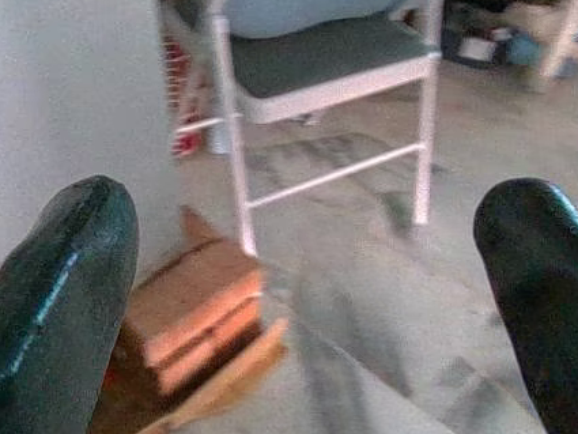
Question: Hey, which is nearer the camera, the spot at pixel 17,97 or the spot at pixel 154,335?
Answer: The spot at pixel 17,97 is nearer the lens.

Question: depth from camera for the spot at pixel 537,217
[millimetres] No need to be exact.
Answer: Maybe 90 millimetres.

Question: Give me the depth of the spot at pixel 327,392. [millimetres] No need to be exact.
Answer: Approximately 898 millimetres.

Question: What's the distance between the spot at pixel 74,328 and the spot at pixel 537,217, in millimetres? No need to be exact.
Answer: 72 millimetres

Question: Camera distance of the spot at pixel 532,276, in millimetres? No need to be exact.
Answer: About 87 millimetres.

